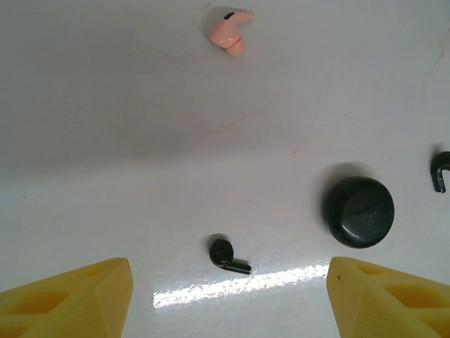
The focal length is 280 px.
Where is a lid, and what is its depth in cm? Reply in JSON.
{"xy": [358, 210], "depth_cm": 17.9}
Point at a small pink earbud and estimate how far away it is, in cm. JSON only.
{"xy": [223, 35], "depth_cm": 16.0}
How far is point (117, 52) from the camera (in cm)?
15.8
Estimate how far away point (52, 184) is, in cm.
15.5
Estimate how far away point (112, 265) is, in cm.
8.4
